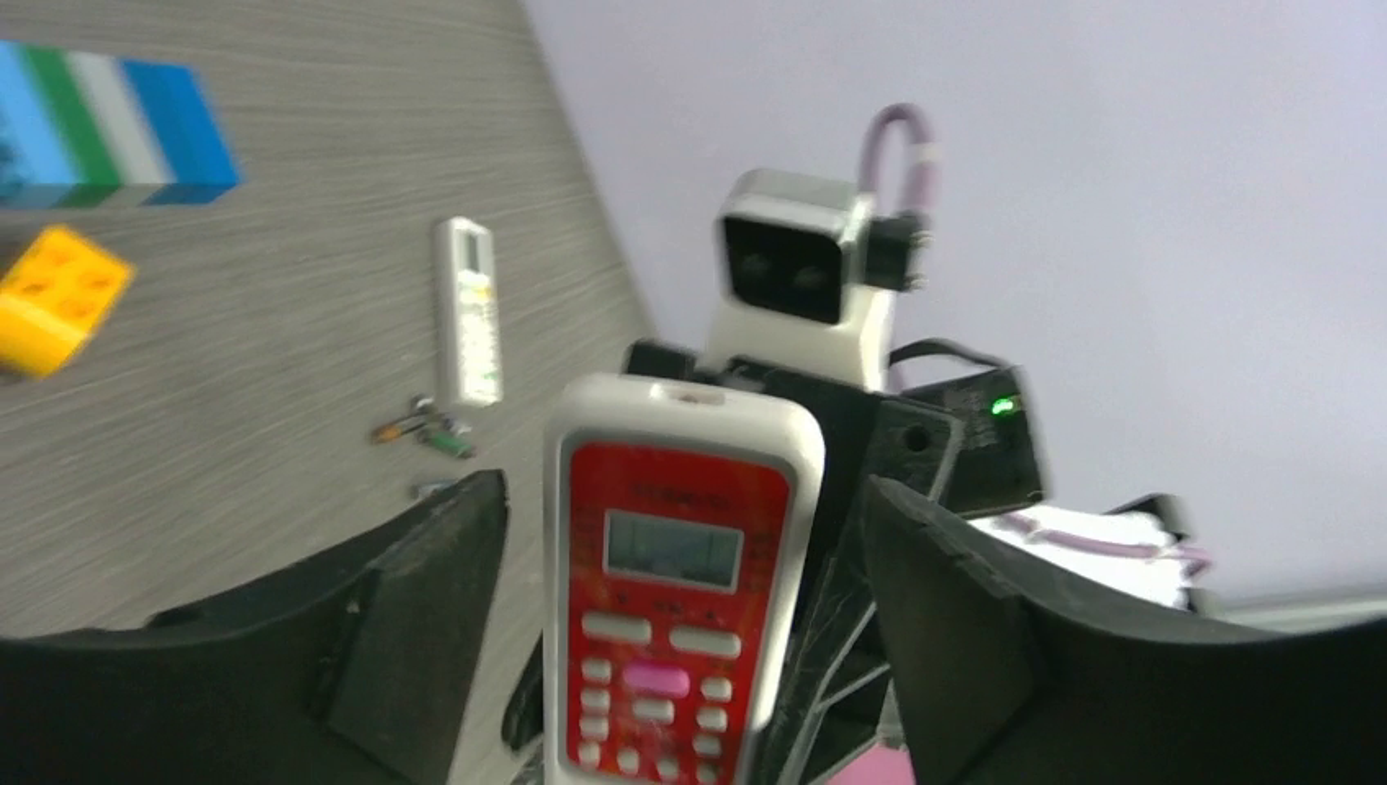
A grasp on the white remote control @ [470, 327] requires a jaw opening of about 4.4 cm.
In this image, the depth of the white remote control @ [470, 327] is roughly 53.6 cm.
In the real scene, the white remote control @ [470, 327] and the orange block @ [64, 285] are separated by 26.0 cm, point to point.
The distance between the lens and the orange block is 29.4 cm.
